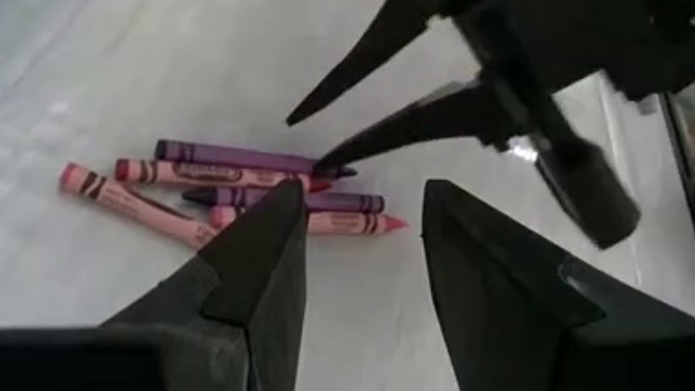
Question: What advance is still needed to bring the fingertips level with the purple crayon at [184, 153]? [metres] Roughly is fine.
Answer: About 0.12 metres

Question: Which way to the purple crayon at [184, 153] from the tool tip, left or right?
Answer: Left

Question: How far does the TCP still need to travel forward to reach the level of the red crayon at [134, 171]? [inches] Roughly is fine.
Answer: About 4 inches

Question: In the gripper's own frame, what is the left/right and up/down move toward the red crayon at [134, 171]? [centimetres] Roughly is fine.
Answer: Left 7 centimetres, down 4 centimetres

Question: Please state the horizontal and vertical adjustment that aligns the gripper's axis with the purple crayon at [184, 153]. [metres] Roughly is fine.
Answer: Left 0.06 metres, down 0.04 metres

